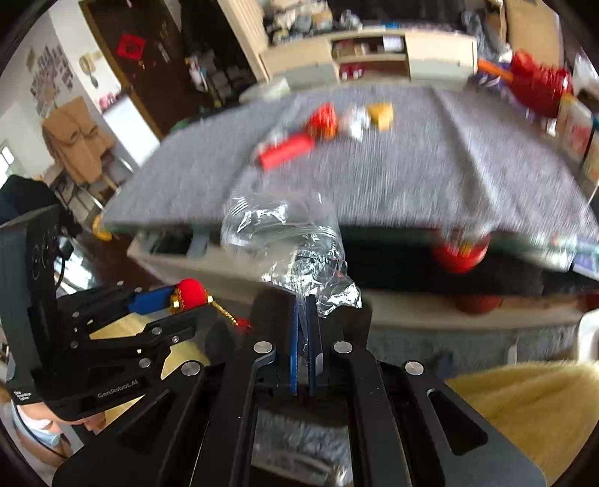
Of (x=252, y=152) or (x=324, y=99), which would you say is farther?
(x=324, y=99)

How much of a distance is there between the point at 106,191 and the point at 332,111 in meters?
2.555

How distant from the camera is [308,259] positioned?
144 millimetres

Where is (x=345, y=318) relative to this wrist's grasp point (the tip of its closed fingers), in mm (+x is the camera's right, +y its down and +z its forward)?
(64, 66, 183)

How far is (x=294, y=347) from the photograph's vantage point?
0.268 ft

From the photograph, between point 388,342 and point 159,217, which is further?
point 388,342

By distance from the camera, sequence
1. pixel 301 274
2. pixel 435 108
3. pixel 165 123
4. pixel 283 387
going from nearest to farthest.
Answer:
1. pixel 283 387
2. pixel 301 274
3. pixel 435 108
4. pixel 165 123

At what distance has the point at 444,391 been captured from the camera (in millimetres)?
50

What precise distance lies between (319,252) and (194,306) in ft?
0.309

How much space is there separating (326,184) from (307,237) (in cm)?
11.8

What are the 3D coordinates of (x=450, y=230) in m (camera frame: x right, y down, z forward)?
(0.133, -0.014, 0.171)

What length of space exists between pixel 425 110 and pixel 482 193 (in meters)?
0.210

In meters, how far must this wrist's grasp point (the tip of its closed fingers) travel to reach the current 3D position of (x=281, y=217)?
0.064

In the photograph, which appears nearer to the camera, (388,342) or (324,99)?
(324,99)

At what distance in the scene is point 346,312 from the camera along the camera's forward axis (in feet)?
1.036

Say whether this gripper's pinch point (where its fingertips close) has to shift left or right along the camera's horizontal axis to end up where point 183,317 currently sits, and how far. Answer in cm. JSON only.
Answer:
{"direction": "left", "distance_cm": 7.6}

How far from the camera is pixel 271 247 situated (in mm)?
149

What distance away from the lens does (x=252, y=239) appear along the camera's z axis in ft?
0.501

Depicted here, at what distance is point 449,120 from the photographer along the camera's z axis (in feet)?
0.844

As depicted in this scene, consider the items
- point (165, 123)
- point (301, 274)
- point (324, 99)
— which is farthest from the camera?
point (165, 123)

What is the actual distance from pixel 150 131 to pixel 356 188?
6.575 feet

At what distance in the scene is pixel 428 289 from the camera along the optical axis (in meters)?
0.311

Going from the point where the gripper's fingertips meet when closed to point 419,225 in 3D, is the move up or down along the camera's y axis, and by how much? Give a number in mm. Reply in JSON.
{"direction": "up", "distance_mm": 55}

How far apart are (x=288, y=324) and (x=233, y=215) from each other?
3.76 inches

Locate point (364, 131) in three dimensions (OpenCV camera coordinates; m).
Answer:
(0.093, -0.164, 0.291)

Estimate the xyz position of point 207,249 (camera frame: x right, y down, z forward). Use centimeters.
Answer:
(-20.1, 0.6, 47.7)

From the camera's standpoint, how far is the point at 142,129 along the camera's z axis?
1379 mm
